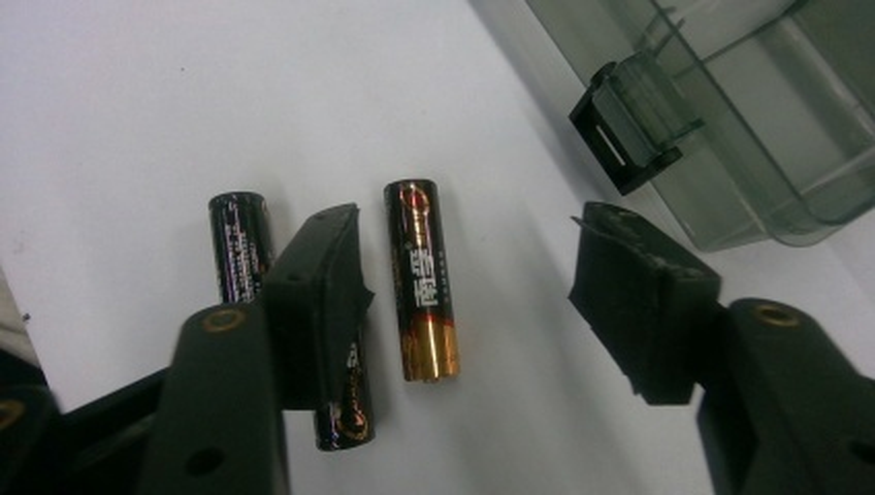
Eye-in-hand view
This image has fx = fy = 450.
I'd like the distance from the camera to the battery near (424, 304). Use metres. Just the number.
0.110
How much jaw opening does the battery near (424, 304) require (metres)? Just the number.
0.013
What is the true length of the battery near (424, 304), not its size in pixels (metres)? Just the number.
0.051
